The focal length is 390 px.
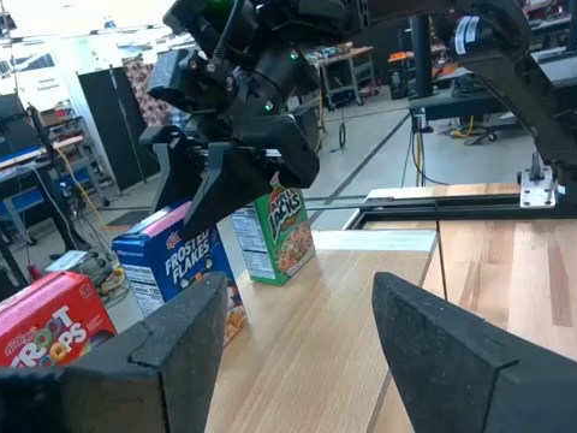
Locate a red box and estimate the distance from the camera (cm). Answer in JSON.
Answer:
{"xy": [29, 337], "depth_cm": 20.1}

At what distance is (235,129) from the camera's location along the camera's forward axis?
292 mm

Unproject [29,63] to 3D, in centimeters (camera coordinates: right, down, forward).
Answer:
(-302.3, -178.9, 434.7)

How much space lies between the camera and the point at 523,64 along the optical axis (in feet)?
1.71

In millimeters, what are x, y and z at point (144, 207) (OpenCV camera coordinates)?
(-1641, -102, 4351)

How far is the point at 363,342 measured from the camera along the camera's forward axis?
0.989ft

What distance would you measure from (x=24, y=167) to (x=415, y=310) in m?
3.40

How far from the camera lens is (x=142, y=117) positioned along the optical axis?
216.40 inches

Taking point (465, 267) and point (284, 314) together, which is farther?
point (465, 267)

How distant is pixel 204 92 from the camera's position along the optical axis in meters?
0.30

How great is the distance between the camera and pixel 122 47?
5.20 meters

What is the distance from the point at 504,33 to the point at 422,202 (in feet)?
1.31

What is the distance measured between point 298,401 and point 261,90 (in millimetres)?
248

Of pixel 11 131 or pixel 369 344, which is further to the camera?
pixel 11 131

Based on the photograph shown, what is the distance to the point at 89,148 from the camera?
16.460 feet

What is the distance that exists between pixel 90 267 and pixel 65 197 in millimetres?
617

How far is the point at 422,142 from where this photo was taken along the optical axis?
52.10 inches

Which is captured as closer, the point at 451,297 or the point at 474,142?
the point at 451,297
